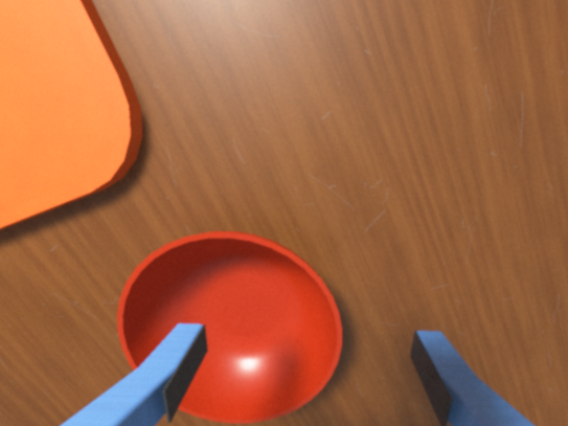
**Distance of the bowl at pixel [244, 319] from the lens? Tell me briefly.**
Roughly 213mm from the viewpoint.

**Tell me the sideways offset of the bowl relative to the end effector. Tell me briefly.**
For the bowl: 48mm to the left.

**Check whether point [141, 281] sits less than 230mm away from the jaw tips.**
Yes.

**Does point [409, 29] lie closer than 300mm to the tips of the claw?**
Yes.

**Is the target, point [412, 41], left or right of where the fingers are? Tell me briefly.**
For point [412, 41], it's right.

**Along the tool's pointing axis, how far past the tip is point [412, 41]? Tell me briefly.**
95mm ahead.

